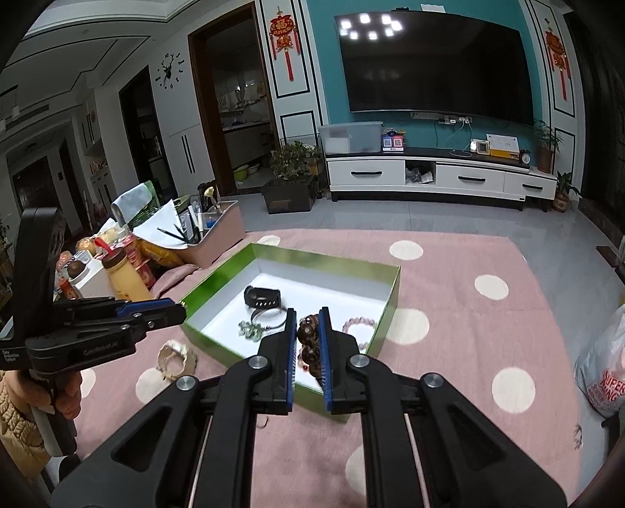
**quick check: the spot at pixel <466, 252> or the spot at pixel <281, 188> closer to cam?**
Looks like the spot at pixel <466, 252>.

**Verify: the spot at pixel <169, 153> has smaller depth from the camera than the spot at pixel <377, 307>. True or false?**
False.

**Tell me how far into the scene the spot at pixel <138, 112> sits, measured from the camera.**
Roughly 9.2 feet from the viewpoint.

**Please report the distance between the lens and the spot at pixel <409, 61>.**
Roughly 4.4 feet from the viewpoint.

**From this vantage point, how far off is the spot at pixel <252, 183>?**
About 10.0 feet.

